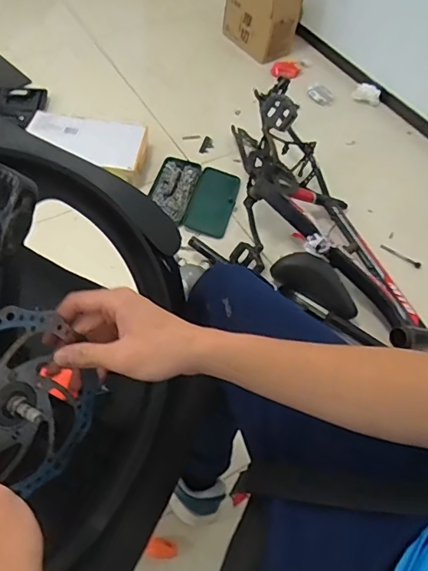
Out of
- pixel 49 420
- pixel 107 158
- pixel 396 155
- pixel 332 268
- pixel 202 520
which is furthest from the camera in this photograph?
pixel 396 155

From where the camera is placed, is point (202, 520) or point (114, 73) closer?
point (202, 520)

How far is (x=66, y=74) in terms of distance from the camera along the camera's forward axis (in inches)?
60.25

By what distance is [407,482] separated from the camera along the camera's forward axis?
459 mm

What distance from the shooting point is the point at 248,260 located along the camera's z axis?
1223 millimetres

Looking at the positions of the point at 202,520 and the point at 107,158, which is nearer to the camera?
the point at 202,520

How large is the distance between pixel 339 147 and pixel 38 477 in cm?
143.0

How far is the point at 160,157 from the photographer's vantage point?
143.8 cm

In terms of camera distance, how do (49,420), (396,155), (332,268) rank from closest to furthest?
(49,420), (332,268), (396,155)

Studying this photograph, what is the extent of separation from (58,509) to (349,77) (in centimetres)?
171.6

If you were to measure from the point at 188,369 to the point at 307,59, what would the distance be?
1688 mm

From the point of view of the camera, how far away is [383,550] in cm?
45.7

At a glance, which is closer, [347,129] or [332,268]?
[332,268]

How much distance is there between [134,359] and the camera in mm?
397

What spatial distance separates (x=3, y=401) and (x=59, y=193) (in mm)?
192

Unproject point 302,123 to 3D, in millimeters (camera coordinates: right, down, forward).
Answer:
(304, -564, 1630)

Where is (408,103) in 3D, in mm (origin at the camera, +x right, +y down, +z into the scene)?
(708, -666, 1739)

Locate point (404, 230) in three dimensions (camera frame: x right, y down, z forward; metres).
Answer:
(0.557, -0.166, 1.430)

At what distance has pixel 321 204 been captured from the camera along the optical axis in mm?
1368

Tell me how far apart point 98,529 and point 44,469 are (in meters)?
0.132

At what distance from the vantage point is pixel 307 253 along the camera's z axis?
1197mm

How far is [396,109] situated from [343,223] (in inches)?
25.16

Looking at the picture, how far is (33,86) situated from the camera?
4.916 ft
